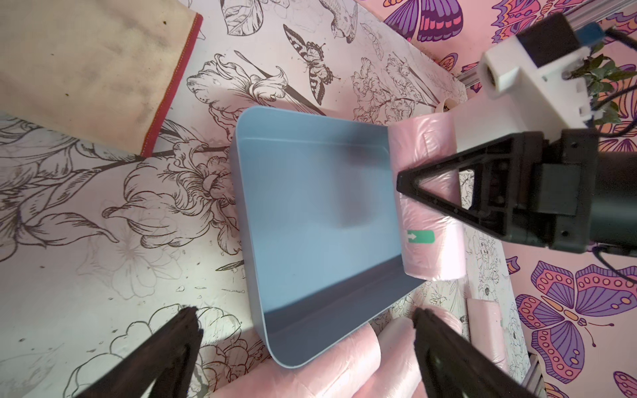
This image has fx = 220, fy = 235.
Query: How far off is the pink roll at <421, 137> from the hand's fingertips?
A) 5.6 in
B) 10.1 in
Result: A
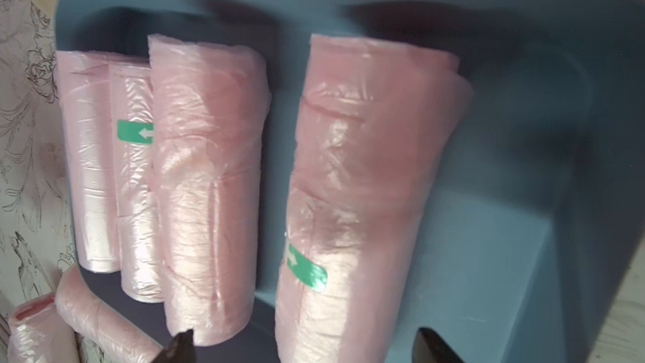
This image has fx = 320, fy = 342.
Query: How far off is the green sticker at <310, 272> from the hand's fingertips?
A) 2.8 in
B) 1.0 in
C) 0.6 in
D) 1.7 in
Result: B
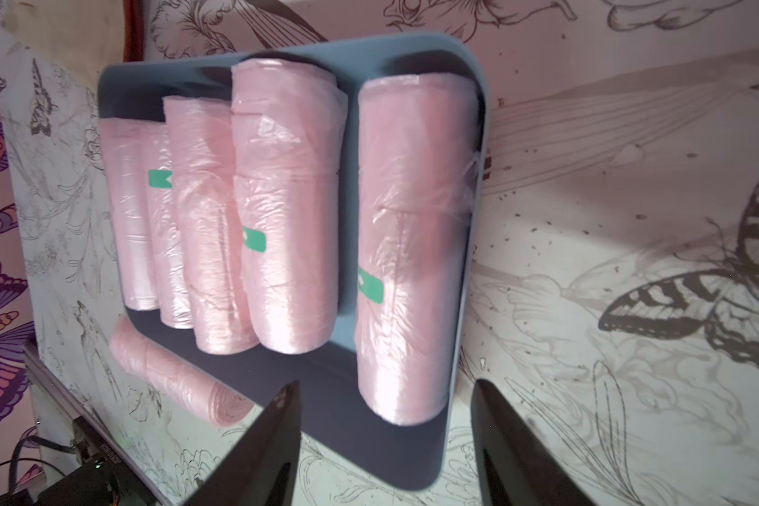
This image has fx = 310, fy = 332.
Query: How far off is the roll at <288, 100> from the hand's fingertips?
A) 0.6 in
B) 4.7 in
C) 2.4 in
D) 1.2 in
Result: B
